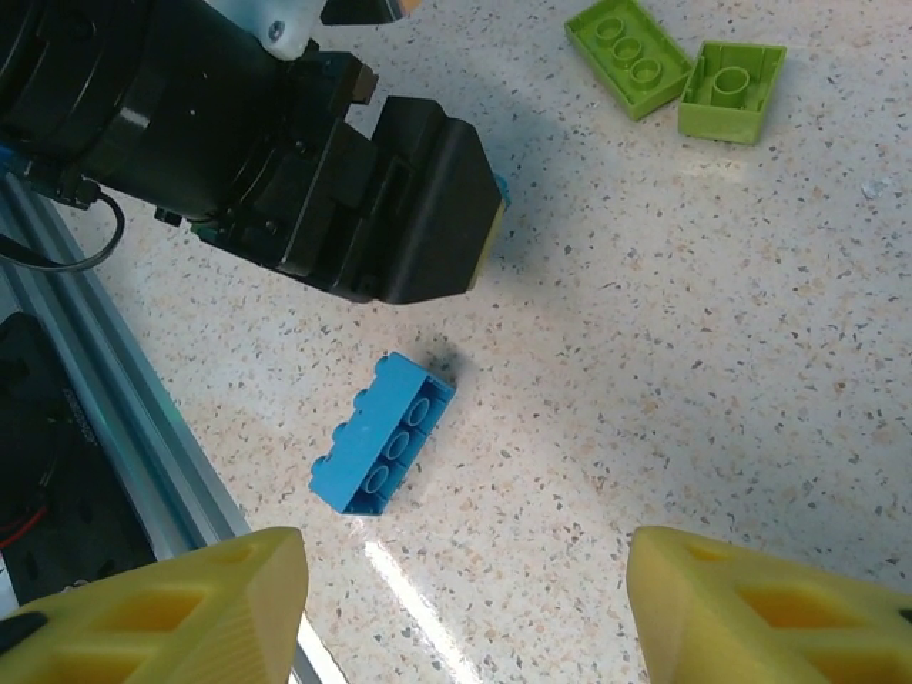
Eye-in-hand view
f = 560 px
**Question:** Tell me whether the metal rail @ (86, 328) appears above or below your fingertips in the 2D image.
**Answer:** above

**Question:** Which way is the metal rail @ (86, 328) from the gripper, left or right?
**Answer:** left

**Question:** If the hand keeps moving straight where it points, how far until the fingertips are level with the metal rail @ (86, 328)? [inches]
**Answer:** 9.4

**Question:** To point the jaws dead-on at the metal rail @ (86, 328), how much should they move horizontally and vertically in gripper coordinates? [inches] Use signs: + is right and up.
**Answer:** -9.0, -2.6

